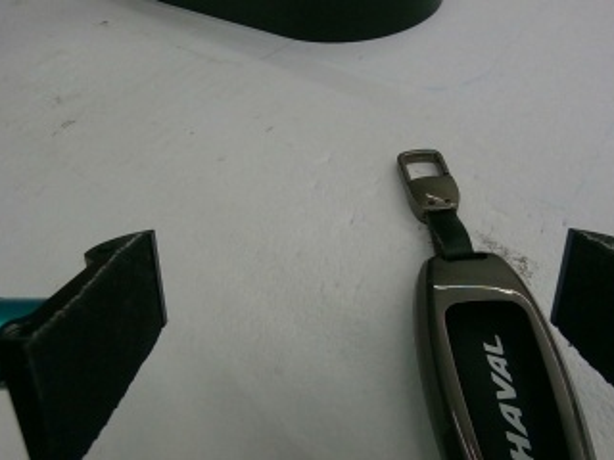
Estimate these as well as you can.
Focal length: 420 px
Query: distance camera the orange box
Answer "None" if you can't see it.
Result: None
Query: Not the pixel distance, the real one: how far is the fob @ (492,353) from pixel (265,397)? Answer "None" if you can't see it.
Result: 73 mm.
